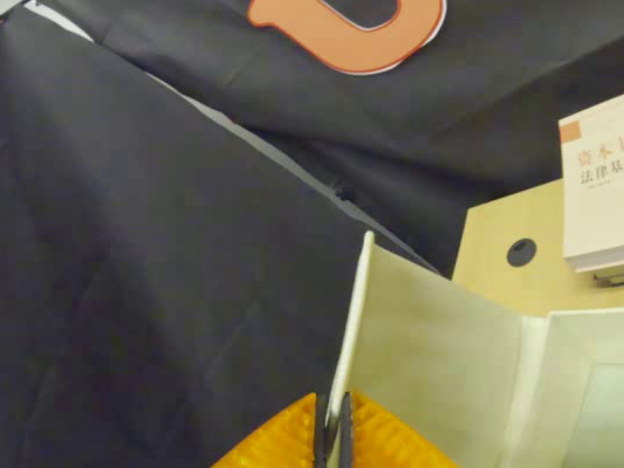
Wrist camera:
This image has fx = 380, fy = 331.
1. Is point (335, 319) more than 47 inches from where the picture was taken?
No
2. Is point (102, 122) more than 64 inches from where the picture was taken?
No
3. Is point (416, 19) more than 10 inches from where the picture was taken?
Yes
4. Is point (285, 360) more than 80 inches from where the picture was taken?
No
